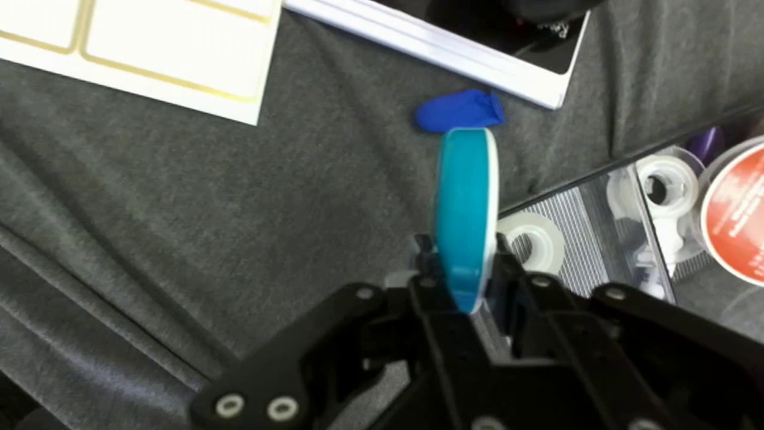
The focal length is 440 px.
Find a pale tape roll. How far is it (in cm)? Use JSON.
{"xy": [526, 223], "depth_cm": 31.7}
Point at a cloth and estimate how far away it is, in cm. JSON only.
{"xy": [192, 221], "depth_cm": 28.4}
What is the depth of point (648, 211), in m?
0.341
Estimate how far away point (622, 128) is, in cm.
33.4
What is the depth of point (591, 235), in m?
0.335
